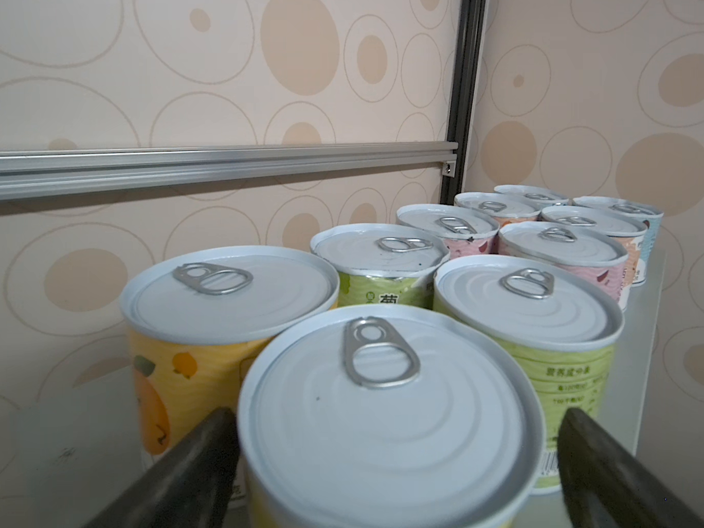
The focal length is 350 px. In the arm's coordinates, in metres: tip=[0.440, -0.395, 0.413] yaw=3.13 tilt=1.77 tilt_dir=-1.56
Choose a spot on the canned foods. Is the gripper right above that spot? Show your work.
Canned foods: pixel (523, 306)
Spot straight below the gripper: (395, 429)
Gap right in the picture ≈ 0.051 m
Gap up in the picture ≈ 0.050 m
Picture right, in the arm's axes = (cos(yaw), sin(yaw)) = (cos(3.13), sin(3.13)) = (-1.000, 0.012)
Picture up, in the arm's axes = (-sin(yaw), cos(yaw)) = (-0.012, -1.000)
Move = gap right × picture right + gap up × picture up = 0.051 × (-1.000, 0.012) + 0.050 × (-0.012, -1.000) = (-0.052, -0.049) m
New position = tip + move = (0.440, -0.395) + (-0.052, -0.049) = (0.388, -0.444) m
Length of the move = √((-0.052)² + (-0.049)²) = 0.071 m
Lined up (within 0.02 m)? 0.071 ≥ 0.02, so no
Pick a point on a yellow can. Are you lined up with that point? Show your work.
Yellow can: pixel (390, 429)
Spot straight below the gripper: (395, 429)
Gap right in the picture ≈ -0.002 m
Gap up in the picture ≈ -0.013 m
Picture right, in the arm's axes = (cos(yaw), sin(yaw)) = (cos(3.13), sin(3.13)) = (-1.000, 0.012)
Picture up, in the arm's axes = (-sin(yaw), cos(yaw)) = (-0.012, -1.000)
Move = gap right × picture right + gap up × picture up = -0.002 × (-1.000, 0.012) + (-0.013) × (-0.012, -1.000) = (0.002, 0.013) m
New position = tip + move = (0.440, -0.395) + (0.002, 0.013) = (0.442, -0.382) m
Length of the move = √(0.002² + 0.013²) = 0.013 m
Lined up (within 0.02 m)? 0.013 < 0.02, so yes
